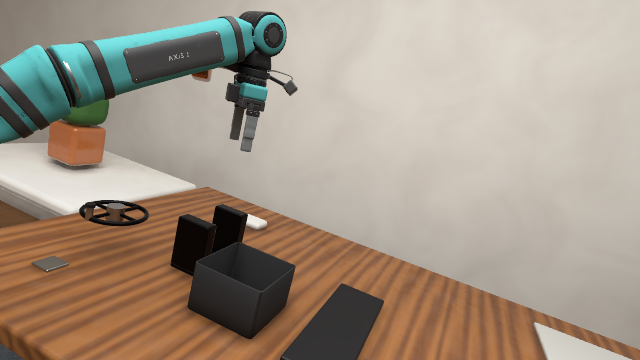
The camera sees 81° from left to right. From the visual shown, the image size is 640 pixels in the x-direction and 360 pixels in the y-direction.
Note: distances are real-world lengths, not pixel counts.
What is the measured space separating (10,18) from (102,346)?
9.804ft

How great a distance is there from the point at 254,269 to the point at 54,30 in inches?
98.64

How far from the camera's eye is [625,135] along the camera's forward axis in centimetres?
147.5

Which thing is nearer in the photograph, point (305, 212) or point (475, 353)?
point (475, 353)

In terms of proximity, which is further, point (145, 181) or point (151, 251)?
point (145, 181)

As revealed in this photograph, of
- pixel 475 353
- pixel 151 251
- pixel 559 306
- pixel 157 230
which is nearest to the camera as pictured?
pixel 475 353

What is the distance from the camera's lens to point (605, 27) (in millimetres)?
1460

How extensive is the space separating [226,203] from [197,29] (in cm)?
108.7

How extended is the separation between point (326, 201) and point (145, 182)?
2.829 ft

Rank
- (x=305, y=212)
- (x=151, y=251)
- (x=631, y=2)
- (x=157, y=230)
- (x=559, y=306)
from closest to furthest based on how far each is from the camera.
(x=151, y=251) < (x=157, y=230) < (x=631, y=2) < (x=559, y=306) < (x=305, y=212)

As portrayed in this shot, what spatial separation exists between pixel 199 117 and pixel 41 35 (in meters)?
1.39

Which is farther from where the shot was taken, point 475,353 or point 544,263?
point 544,263

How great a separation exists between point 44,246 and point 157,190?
664 mm

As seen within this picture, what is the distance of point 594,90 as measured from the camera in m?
1.49

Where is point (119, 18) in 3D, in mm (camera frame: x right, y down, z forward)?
(-1222, -984, 2300)

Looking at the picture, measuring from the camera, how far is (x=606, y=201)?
1521 mm

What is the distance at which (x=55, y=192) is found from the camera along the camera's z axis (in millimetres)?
1347

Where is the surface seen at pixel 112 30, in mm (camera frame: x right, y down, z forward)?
(-1281, -923, 2330)

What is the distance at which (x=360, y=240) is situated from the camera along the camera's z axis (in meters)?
1.91

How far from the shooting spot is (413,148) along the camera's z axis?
1766 mm

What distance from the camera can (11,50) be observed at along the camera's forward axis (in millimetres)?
2676

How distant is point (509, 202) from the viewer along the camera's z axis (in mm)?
1647

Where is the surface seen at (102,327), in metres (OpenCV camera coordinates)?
(-0.434, 0.295, 0.754)
